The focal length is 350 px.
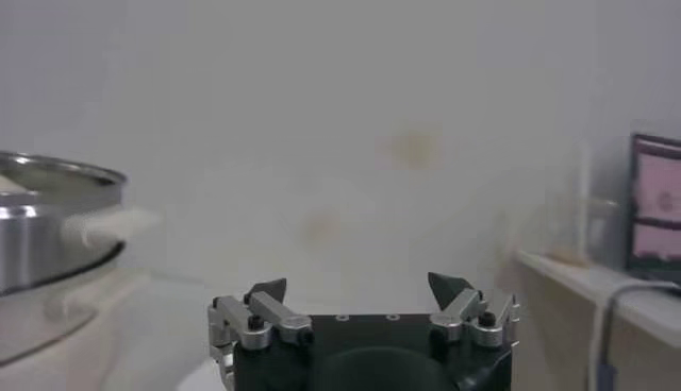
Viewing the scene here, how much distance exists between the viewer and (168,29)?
0.631 metres

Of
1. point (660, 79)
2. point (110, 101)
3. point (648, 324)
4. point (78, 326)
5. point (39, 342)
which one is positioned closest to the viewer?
point (39, 342)

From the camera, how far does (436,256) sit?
70.4 centimetres

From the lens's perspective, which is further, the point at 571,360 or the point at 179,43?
the point at 571,360

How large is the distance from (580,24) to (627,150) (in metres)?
0.272

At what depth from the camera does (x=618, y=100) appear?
705 mm

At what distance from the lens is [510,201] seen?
27.79 inches

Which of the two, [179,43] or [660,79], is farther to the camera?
[660,79]

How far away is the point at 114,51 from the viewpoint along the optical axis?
2.060 ft

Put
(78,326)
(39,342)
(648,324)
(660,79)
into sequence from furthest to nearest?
(660,79), (648,324), (78,326), (39,342)

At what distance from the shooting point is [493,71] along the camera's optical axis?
675 mm

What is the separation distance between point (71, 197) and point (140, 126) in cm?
41.0

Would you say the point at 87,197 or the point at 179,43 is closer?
the point at 87,197

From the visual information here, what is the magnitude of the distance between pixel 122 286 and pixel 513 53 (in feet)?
2.425

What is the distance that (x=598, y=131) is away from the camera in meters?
0.708

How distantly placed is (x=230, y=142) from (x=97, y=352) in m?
0.397

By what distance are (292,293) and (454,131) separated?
44.5 centimetres

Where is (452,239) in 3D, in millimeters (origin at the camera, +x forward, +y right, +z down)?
(703, 220, 75)

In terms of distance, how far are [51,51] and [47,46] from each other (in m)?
0.011

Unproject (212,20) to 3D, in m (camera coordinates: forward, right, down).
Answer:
(0.635, -0.239, -0.331)

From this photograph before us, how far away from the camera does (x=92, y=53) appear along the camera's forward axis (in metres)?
0.624

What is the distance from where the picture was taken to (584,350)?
2.454 feet

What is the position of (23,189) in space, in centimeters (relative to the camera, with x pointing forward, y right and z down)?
(40.2, -37.0, -1.4)
